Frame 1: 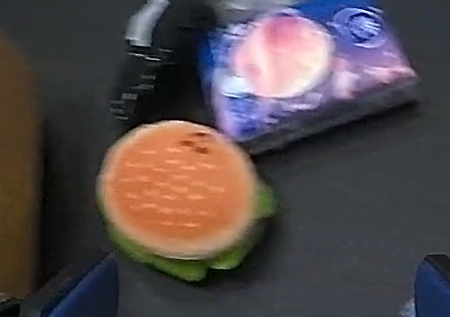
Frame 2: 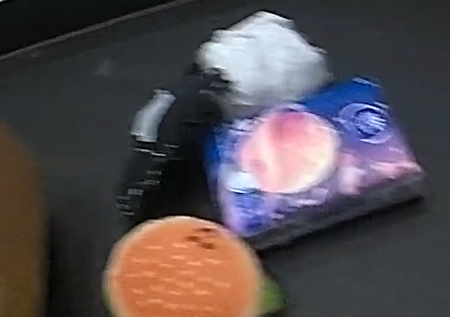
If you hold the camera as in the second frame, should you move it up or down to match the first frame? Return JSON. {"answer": "down"}
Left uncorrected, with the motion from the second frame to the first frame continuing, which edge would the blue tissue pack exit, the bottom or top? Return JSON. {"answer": "top"}
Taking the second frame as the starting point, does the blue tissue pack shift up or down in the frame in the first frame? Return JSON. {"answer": "up"}
